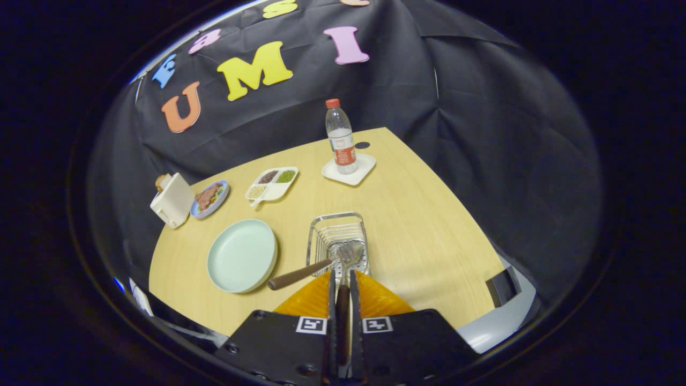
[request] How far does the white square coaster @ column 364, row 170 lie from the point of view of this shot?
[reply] 0.459 meters.
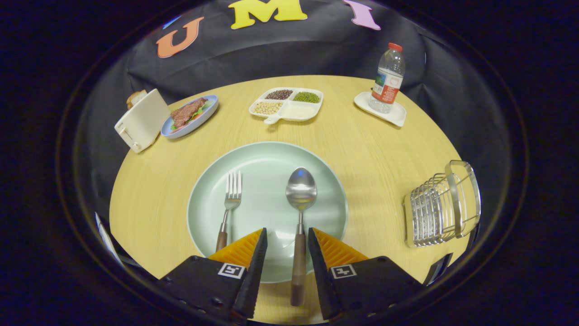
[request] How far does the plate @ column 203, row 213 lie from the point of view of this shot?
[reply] 0.160 meters.
